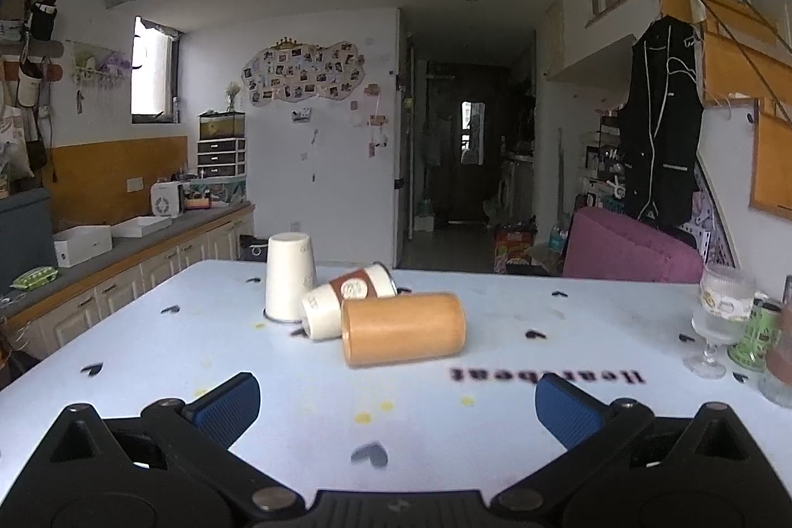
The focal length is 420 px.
i wonder if the white paper cup at pixel x=291, y=261 is wider than 15 cm
Answer: No
how long is the thing, the white paper cup at pixel x=291, y=261
(in cm)
Answer: 11.5 cm
